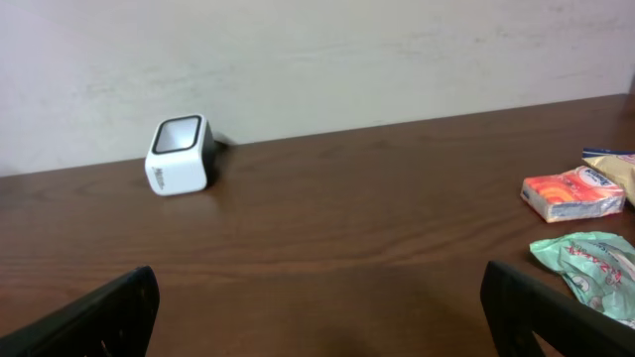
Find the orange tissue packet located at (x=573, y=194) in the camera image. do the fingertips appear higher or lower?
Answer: lower
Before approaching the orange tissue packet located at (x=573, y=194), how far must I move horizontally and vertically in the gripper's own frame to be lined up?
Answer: right by 0.273 m; down by 0.086 m
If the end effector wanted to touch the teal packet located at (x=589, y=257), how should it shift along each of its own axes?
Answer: right by 0.220 m; down by 0.094 m; forward by 0.136 m
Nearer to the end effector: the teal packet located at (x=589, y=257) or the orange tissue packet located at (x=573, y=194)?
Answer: teal packet
